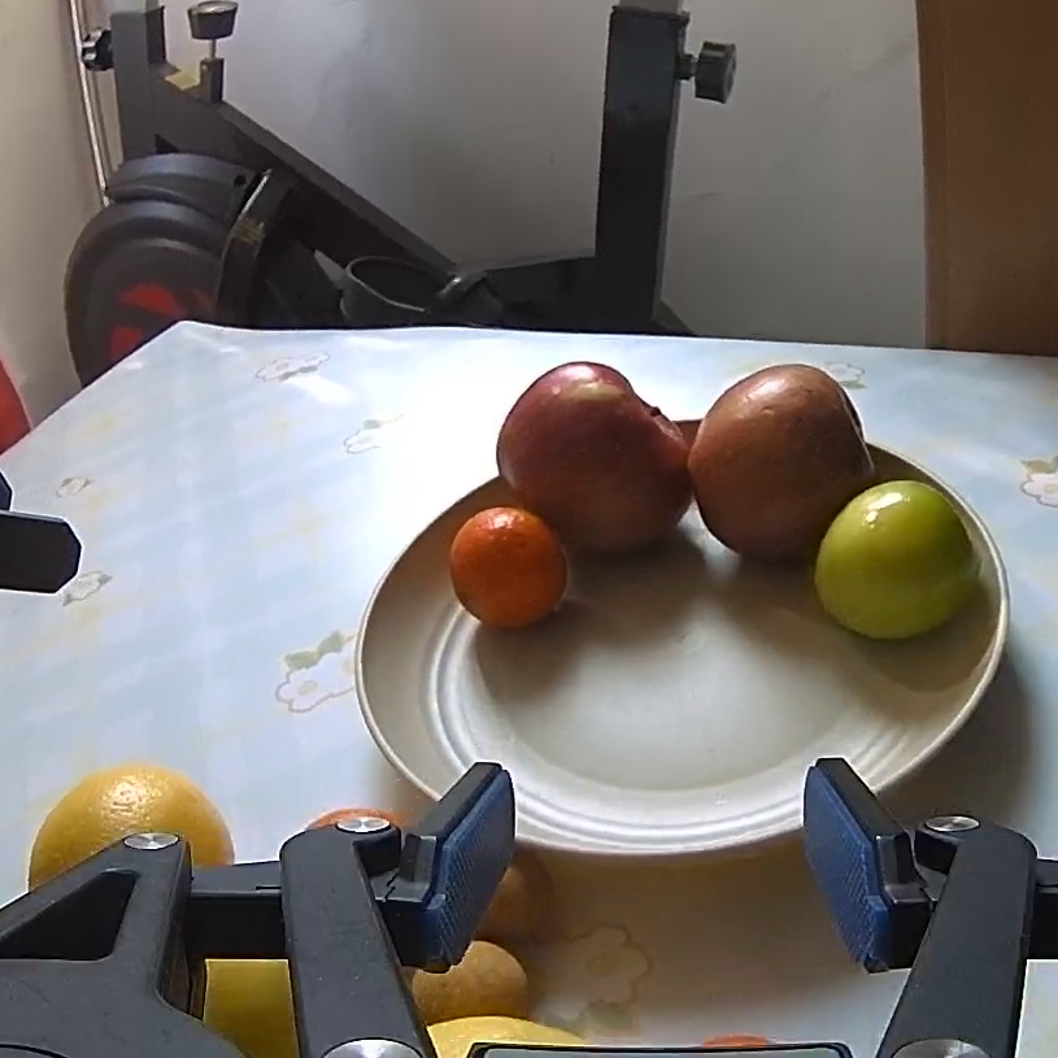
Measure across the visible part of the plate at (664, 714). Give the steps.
Real size ~ 18.6 cm
Edges: (358, 687), (1004, 631)
Size in pixels = sqrt((1004 - 358)**2 + (687 - 631)**2) = 648 px
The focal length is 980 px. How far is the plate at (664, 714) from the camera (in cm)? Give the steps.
Distance = focal length * real size / size in pixels = 980 * 18.6 / 648 = 28.1 cm
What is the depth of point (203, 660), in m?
0.34
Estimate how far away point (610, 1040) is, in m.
0.21
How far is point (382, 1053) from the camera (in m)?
0.06
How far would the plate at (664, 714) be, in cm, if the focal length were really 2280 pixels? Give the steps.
Distance = focal length * real size / size in pixels = 2280 * 18.6 / 648 = 65.4 cm
